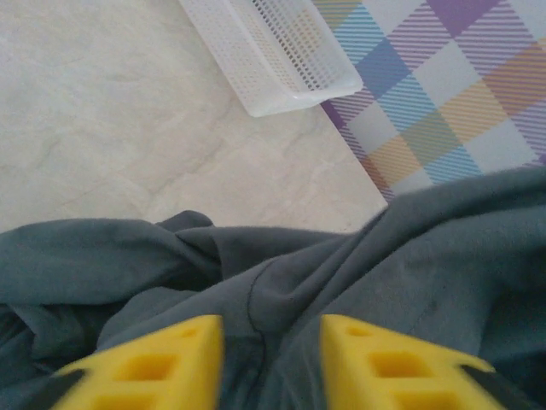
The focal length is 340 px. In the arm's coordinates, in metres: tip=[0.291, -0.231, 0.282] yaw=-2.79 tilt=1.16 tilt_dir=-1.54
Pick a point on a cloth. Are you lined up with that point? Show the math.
Cloth: pixel (444, 269)
Where the gripper would land if it went straight down: (79, 400)
Offset right in the picture ≈ 0.044 m
Offset up in the picture ≈ 0.018 m
Picture right, in the arm's axes = (cos(yaw), sin(yaw)) = (cos(-2.79), sin(-2.79)) = (-0.939, -0.344)
Picture up, in the arm's axes = (-sin(yaw), cos(yaw)) = (0.344, -0.939)
Move = offset right × picture right + offset up × picture up = 0.044 × (-0.939, -0.344) + 0.018 × (0.344, -0.939) = (-0.035, -0.032) m
New position = tip + move = (0.291, -0.231) + (-0.035, -0.032) = (0.256, -0.263) m
Distance to move = √((-0.035)² + (-0.032)²) = 0.047 m
Lined up (within 0.02 m)? 0.047 ≥ 0.02, so no
